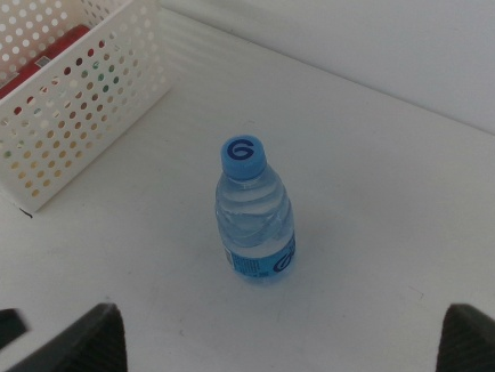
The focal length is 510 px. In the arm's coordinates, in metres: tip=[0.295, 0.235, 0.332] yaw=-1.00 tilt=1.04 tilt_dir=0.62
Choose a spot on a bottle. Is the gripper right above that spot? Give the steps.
Bottle: at (256, 213)
Where the gripper would land: below the image
Error right in the image ~ -0.021 m
Error up in the image ~ 0.191 m
Image right, in the arm's axes = (cos(yaw), sin(yaw)) = (cos(-1.00), sin(-1.00)) = (0.540, -0.841)
Image up, in the arm's axes = (-sin(yaw), cos(yaw)) = (0.841, 0.540)
Move = error right * image right + error up * image up = -0.021 * (0.540, -0.841) + 0.191 * (0.841, 0.540) = (0.149, 0.121) m
New position = tip + move = (0.295, 0.235) + (0.149, 0.121) = (0.444, 0.356) m
Length of the move = sqrt(0.149**2 + 0.121**2) = 0.192 m
Lined up (within 0.02 m)? 0.192 >= 0.02, so no
